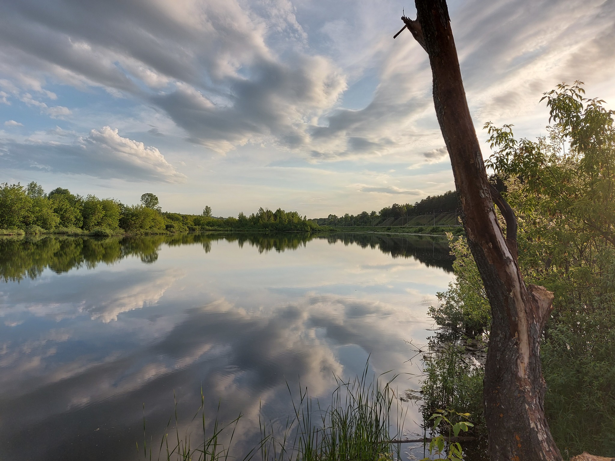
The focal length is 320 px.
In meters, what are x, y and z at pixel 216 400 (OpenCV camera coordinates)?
(-1.60, 3.02, 5.71)

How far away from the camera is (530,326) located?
3082mm

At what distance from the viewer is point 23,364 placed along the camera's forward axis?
22.8 ft

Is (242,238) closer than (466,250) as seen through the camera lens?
No

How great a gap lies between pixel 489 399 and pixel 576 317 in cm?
244

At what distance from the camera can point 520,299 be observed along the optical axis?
3.08 metres

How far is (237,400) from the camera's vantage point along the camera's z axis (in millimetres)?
5688

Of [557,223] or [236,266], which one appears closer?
[557,223]

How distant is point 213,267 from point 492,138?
19801 millimetres

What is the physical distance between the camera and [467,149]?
3115 mm

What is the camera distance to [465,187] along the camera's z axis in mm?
3156

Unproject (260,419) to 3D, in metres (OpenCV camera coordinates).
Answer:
(-0.70, 2.82, 4.80)

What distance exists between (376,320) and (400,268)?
44.0 ft

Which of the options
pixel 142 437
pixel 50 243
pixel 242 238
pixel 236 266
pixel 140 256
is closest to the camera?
pixel 142 437

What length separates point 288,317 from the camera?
10969mm

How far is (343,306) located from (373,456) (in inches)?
364

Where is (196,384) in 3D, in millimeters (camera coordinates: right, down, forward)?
(-2152, 2976, 6230)

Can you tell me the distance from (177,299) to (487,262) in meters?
12.6

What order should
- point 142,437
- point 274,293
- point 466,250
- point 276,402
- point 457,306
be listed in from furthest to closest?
point 274,293
point 457,306
point 466,250
point 276,402
point 142,437

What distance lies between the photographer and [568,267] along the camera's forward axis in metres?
5.42

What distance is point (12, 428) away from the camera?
4695 mm

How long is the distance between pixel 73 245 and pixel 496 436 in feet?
149

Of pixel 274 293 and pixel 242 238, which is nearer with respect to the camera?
pixel 274 293
